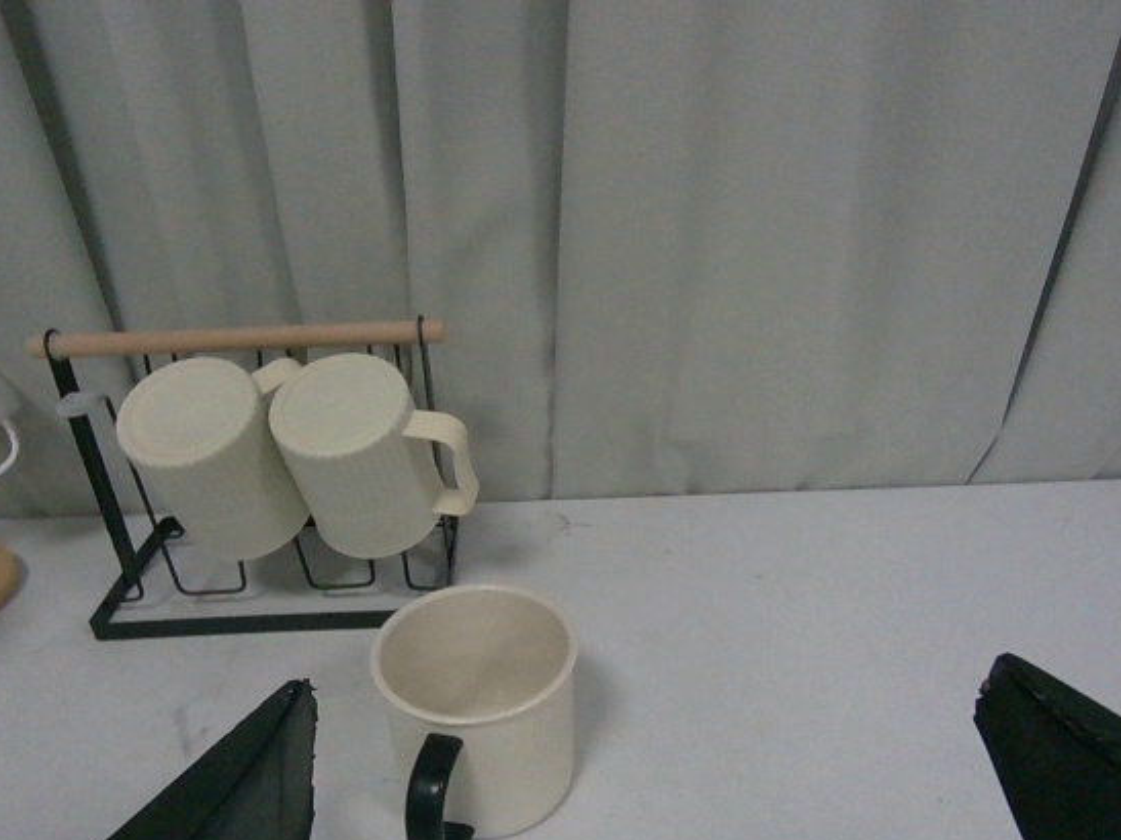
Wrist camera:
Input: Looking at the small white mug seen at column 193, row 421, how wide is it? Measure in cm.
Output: About 7.0 cm across.
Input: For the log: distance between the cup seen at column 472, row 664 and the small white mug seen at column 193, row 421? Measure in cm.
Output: Somewhere around 19.3 cm.
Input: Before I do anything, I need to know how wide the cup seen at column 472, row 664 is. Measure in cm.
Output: About 8.0 cm.
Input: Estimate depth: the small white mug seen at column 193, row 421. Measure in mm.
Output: The camera is 421 mm from the small white mug seen at column 193, row 421.
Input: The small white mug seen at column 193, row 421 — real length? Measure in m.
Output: About 0.118 m.
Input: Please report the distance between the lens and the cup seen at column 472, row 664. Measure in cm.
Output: The cup seen at column 472, row 664 sits about 43.2 cm away.
